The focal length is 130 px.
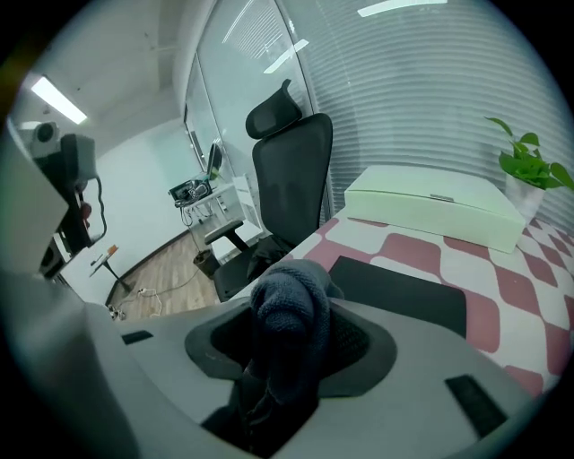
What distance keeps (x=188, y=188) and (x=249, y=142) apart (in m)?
0.863

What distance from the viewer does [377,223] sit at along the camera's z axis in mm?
219

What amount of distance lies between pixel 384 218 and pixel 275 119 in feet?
1.749

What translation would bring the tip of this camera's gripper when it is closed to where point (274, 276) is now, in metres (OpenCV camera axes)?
(-0.002, -0.020, -0.014)

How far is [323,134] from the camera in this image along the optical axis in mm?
357

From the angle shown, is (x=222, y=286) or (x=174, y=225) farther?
(x=174, y=225)

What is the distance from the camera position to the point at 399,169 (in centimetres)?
26.6

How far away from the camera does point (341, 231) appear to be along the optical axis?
231mm

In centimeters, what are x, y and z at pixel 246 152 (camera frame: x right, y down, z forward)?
(-32.3, -59.7, 94.7)

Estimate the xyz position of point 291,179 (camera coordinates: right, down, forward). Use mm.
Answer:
(17, -204, 536)

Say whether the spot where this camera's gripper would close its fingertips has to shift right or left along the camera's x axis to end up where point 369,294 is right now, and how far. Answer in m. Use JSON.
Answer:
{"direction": "right", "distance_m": 0.086}

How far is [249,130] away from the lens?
566 millimetres

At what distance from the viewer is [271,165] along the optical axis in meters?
0.620

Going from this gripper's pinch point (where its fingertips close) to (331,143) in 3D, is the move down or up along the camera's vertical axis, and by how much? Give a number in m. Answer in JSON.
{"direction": "up", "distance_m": 0.308}

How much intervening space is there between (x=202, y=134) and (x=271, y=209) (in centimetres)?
181.5

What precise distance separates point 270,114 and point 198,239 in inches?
92.38

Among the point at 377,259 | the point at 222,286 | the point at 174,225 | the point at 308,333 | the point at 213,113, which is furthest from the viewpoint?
the point at 174,225

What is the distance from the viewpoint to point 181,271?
5.374 ft

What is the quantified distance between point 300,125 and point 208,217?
90.06 inches

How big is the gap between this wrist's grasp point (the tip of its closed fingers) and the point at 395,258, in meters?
0.155

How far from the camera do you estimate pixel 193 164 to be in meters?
2.529

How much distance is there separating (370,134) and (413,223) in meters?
0.376

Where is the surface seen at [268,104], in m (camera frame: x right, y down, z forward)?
(-0.078, -0.509, 0.431)

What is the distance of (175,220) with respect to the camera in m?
2.627

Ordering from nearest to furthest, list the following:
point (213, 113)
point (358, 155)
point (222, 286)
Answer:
point (358, 155)
point (222, 286)
point (213, 113)

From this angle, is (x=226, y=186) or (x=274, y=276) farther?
(x=226, y=186)
